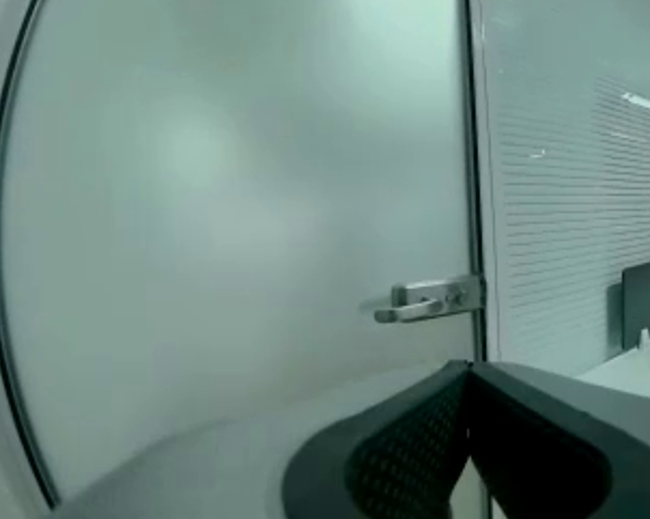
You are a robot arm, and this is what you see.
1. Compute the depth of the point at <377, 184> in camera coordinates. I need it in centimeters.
Somewhere near 53.8 cm.
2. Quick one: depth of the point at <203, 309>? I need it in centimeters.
Somewhere near 52.2 cm.
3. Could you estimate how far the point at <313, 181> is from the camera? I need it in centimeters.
The camera is 52.6 cm from the point at <313, 181>.
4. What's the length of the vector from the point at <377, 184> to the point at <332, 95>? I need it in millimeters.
Around 168 mm, point to point.
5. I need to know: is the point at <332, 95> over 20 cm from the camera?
yes
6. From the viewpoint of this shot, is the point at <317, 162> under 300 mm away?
no
